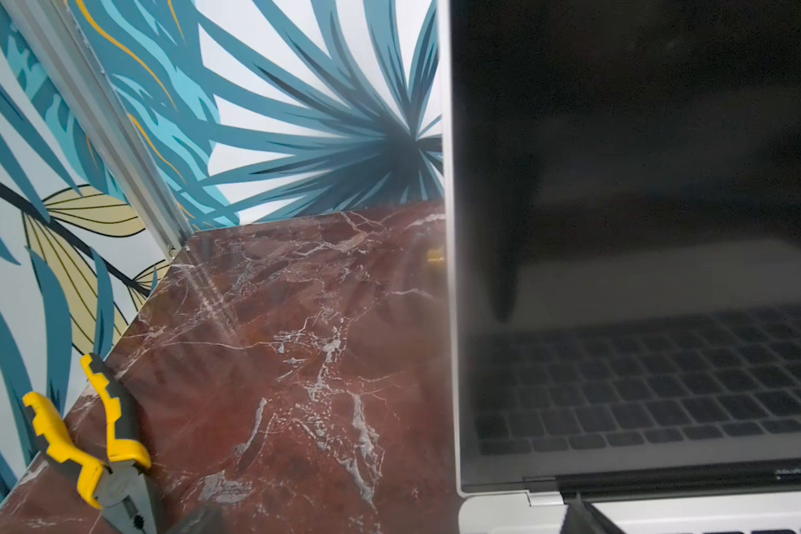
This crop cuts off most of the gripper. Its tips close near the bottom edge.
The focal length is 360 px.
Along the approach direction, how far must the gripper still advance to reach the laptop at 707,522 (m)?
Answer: Along the gripper's pointing direction, the laptop at 707,522 lies ahead of the fingertips by 0.037 meters.
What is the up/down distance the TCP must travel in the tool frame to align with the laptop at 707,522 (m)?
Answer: In the end effector frame, the vertical misalignment between the approach axis and the laptop at 707,522 is 0.057 meters down.
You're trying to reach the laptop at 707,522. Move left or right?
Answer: Measured against the claw, the laptop at 707,522 lies right.
